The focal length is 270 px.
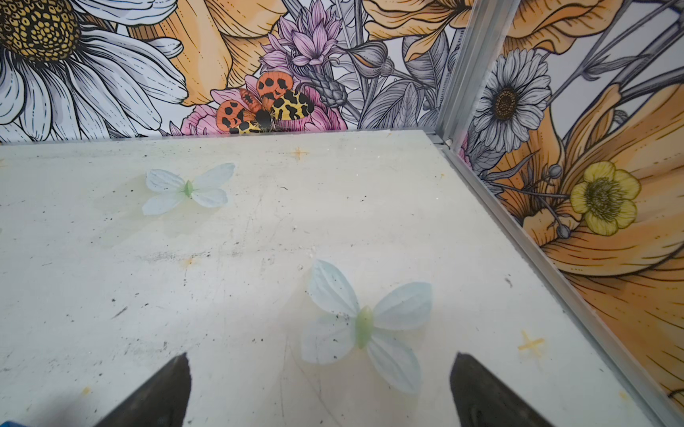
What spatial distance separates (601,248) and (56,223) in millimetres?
541

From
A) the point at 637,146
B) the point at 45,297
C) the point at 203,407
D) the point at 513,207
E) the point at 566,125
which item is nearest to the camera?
the point at 203,407

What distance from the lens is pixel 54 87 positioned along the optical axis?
335 millimetres

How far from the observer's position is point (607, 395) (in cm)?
19.1

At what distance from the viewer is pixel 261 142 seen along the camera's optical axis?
14.90 inches

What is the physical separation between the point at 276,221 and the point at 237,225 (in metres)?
0.039

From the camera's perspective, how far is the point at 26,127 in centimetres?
35.8

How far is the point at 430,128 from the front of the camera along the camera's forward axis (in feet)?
1.592

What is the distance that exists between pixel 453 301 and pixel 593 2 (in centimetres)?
30.0

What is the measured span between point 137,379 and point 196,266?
86 millimetres

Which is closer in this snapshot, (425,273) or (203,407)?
(203,407)

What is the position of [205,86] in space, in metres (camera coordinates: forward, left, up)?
(0.375, 0.199, 0.172)

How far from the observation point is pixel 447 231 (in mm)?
285

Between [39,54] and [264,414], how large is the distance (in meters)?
0.477

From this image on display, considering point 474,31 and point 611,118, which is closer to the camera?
point 611,118

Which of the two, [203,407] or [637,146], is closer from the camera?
[203,407]

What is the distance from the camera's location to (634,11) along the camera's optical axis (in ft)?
0.823

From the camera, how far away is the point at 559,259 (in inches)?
12.69

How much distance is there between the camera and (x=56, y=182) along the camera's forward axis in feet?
0.943

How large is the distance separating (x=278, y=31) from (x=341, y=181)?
208mm

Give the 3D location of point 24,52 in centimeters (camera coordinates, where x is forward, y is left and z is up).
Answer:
(30.5, 39.7, 19.0)

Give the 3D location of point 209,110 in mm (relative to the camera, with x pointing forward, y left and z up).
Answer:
(396, 205, 148)

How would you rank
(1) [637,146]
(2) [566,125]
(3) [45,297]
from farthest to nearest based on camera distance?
1. (2) [566,125]
2. (1) [637,146]
3. (3) [45,297]
